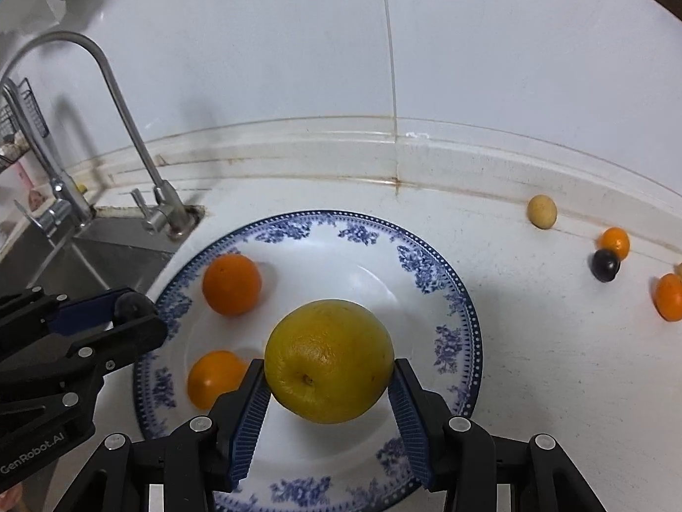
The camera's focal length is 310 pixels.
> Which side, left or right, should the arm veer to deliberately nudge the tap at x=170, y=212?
left
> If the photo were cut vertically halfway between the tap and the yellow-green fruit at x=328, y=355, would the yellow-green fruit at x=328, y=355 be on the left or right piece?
right
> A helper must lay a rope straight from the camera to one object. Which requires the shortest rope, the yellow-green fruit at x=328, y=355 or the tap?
the yellow-green fruit
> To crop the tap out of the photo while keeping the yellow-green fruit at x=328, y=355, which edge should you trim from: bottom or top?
top
